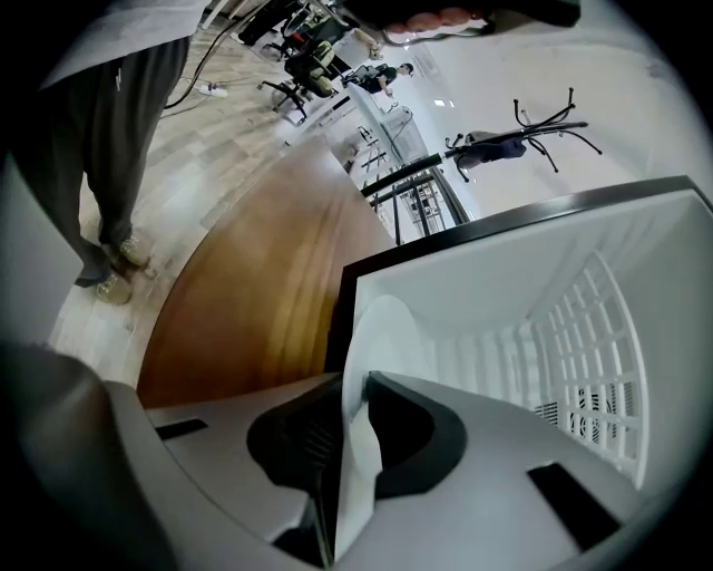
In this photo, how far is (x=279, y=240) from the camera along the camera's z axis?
12.9cm

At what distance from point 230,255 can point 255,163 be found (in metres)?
1.21

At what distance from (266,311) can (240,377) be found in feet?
0.15

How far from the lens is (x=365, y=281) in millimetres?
129

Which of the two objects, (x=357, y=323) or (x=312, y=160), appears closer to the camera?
(x=357, y=323)

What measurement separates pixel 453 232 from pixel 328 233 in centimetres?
13.5

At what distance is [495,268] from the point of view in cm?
9.7

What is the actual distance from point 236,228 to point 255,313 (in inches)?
2.41

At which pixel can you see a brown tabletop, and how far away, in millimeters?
[257, 300], 104 millimeters

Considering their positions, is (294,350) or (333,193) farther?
(333,193)

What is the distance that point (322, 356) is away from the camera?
0.14 m

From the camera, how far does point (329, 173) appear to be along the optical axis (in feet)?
0.73

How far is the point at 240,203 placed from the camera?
0.10 m

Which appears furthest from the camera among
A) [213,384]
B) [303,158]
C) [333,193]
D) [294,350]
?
[333,193]

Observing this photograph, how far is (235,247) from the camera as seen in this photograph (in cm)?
9.7

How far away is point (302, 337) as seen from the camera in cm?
12.8

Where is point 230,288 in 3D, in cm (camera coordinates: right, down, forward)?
(-7.9, 0.3, 8.9)

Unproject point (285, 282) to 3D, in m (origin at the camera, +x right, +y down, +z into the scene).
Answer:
(-0.057, 0.000, 0.127)
